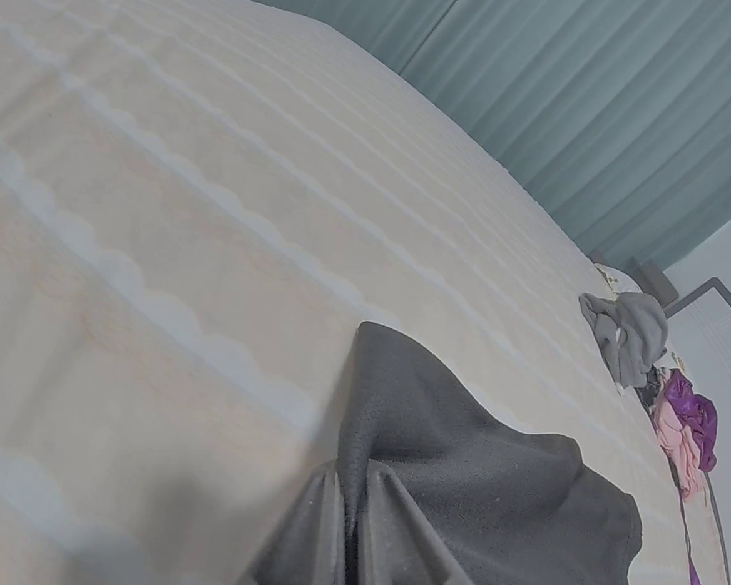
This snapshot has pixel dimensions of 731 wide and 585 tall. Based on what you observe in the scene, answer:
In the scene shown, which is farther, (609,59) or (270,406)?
(609,59)

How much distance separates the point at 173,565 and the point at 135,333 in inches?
3.10

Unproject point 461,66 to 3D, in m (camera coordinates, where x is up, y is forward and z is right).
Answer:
(0.998, 1.236, 0.428)

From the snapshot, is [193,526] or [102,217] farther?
[102,217]

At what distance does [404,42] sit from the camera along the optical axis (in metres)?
1.237

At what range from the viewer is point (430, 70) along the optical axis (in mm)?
1281

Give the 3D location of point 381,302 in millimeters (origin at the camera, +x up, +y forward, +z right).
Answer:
(-6, 197, 10)

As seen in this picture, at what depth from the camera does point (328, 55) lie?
0.588 m

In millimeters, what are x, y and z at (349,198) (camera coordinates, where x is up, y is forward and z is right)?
(73, 249, -12)

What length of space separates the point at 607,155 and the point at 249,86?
1.634 m

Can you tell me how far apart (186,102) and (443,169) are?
0.379 m

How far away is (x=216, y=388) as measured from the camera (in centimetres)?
10.9

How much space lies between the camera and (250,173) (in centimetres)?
19.4

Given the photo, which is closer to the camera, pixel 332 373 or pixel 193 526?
pixel 193 526

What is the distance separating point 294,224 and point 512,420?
7.75 inches

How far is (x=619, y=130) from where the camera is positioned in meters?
1.164

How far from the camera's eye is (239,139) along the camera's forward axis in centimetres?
21.0

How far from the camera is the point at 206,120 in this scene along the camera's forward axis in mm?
201

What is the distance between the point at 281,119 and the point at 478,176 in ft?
1.652

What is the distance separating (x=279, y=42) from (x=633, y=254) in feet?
6.198

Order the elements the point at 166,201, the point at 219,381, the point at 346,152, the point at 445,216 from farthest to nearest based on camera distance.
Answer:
the point at 445,216, the point at 346,152, the point at 166,201, the point at 219,381

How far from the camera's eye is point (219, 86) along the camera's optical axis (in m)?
0.240

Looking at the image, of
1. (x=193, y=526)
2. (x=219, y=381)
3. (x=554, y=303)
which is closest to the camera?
(x=193, y=526)
